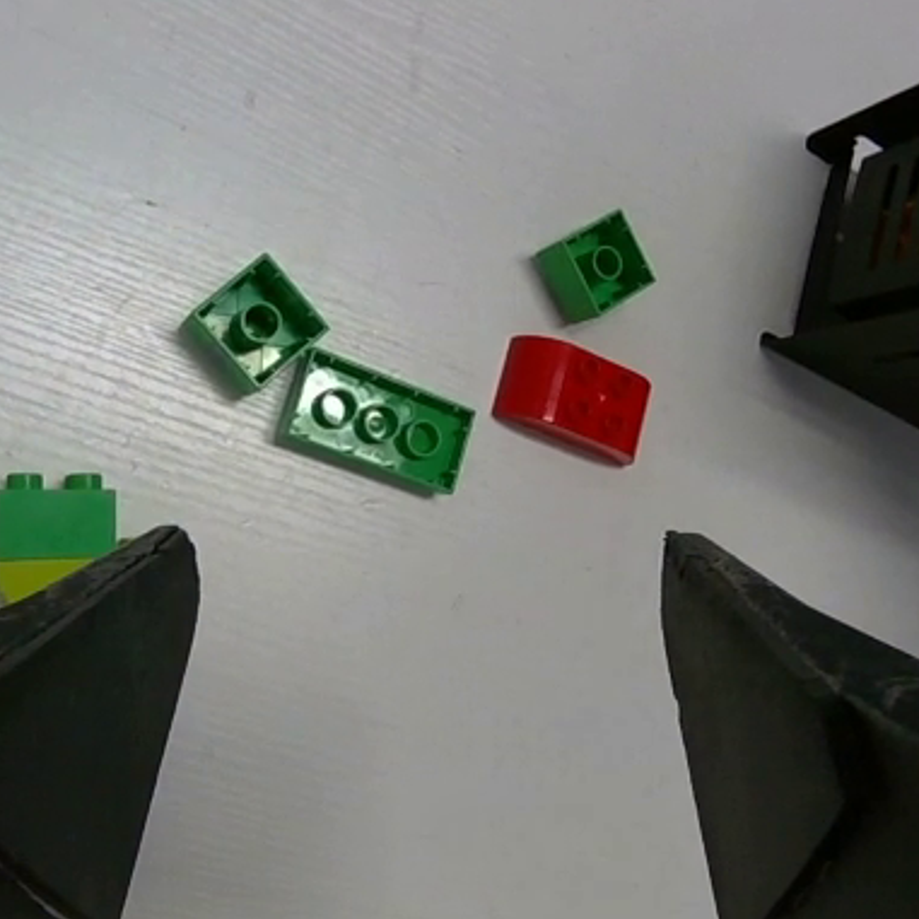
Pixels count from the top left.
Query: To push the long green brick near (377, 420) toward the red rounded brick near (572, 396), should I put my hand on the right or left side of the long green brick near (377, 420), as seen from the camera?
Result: Left.
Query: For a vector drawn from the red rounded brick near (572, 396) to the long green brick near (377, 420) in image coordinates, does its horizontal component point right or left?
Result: Left.
